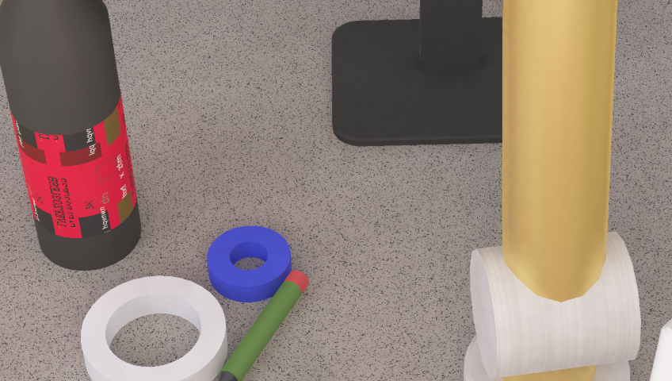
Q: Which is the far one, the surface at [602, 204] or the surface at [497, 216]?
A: surface at [497, 216]
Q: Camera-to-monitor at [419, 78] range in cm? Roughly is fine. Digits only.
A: 157
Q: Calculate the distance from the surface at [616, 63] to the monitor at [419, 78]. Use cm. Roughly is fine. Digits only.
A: 19
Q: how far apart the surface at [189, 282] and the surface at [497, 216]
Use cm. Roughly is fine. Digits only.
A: 27
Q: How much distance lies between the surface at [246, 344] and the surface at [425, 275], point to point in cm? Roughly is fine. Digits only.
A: 17
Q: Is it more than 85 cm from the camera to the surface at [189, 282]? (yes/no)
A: yes
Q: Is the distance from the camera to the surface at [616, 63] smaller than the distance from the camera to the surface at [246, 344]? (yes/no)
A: no
